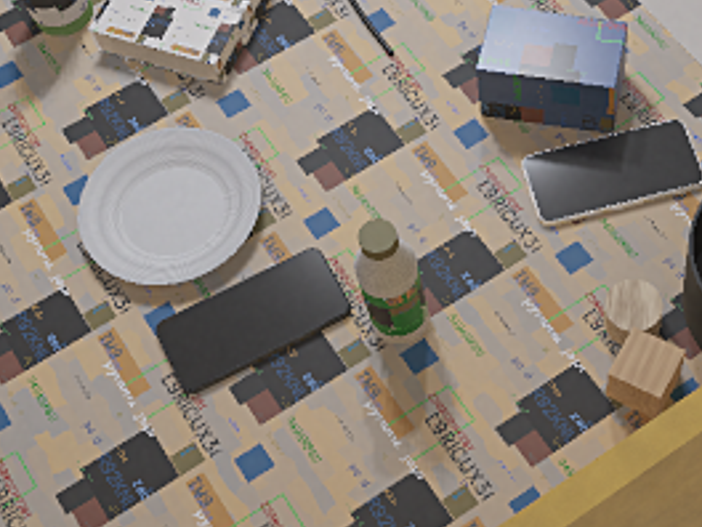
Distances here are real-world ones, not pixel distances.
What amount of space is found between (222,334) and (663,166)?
0.420m

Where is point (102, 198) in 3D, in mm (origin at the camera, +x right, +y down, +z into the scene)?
(-224, -59, 1184)

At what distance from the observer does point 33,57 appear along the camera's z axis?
129.1 cm

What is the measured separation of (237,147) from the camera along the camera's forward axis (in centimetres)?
118.2

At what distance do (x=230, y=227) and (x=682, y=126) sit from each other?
0.423 meters

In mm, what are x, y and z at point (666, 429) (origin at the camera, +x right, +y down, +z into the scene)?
(162, 86, 628)

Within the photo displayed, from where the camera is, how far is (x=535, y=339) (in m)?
1.061

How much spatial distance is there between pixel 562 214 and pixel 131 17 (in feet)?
1.522

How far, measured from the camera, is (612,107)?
1.111m

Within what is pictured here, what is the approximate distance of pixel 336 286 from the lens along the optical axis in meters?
1.107

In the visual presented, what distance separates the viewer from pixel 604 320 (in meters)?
1.045

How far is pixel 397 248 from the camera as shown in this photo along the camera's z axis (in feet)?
3.208

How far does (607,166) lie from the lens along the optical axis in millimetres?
1122
